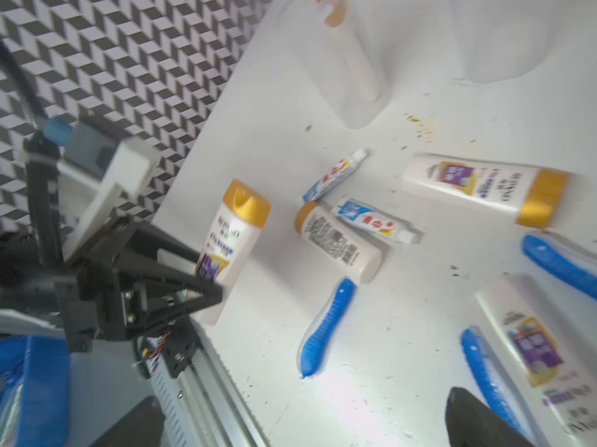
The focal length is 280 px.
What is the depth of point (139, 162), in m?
0.183
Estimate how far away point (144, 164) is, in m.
0.184
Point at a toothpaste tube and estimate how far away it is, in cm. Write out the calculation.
Position in the image: (350, 211)
Opposite edges: (336, 204), (415, 243)
Apparent span = √((415 − 336)² + (243 − 204)²) = 88 px
Actual span ≈ 9.7 cm
Distance = focal length × actual span / apparent span = 280 × 9.7 / 88 = 30.9 cm
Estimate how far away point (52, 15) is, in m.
0.473
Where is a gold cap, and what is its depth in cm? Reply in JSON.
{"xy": [536, 212], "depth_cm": 20.2}
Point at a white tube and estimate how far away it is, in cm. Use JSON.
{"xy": [522, 192], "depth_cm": 20.9}
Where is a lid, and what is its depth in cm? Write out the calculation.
Position in the image: (311, 205)
Opposite edges: (295, 229), (312, 201)
Apparent span = √((312 − 295)² + (229 − 201)²) = 33 px
Actual span ≈ 3.8 cm
Distance = focal length × actual span / apparent span = 280 × 3.8 / 33 = 32.2 cm
